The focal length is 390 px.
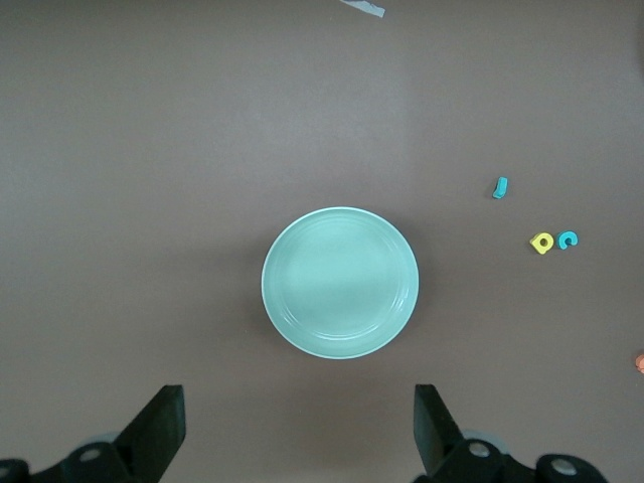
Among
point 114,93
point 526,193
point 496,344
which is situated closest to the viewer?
point 114,93

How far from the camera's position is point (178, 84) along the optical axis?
46.4 centimetres

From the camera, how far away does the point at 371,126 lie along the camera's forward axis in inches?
18.89

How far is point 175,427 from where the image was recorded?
142 millimetres

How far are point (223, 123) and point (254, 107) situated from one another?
0.042 meters

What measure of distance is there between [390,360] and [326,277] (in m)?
0.149

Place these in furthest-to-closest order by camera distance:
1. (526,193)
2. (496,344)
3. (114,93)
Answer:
(496,344), (526,193), (114,93)

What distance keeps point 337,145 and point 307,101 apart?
64 millimetres

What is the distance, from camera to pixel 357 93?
18.61 inches

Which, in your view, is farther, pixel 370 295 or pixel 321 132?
pixel 370 295

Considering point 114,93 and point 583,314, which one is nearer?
point 114,93

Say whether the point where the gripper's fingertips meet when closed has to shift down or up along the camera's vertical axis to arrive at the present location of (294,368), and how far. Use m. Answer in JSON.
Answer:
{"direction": "down", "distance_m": 0.105}

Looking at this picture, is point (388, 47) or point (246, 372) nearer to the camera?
point (388, 47)

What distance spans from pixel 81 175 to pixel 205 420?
36.2cm

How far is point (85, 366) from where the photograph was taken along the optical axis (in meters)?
0.521

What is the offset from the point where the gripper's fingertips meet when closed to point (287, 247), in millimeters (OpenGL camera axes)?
(-37, 61, -326)

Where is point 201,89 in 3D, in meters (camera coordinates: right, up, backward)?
(-0.148, 0.188, -0.466)

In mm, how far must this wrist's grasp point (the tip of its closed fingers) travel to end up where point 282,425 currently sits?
427

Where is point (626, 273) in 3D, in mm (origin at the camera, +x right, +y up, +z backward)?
(407, -37, -521)

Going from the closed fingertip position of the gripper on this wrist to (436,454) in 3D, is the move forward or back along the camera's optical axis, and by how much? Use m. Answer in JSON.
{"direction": "back", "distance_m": 0.044}

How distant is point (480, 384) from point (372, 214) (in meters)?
0.291

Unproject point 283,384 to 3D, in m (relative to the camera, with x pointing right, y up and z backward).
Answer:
(-0.057, -0.191, -0.534)

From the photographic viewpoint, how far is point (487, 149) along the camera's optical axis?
0.488m

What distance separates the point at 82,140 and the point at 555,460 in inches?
21.52

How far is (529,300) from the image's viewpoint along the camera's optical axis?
524 mm

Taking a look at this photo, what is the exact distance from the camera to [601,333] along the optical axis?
0.535 meters

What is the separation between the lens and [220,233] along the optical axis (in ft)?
1.629
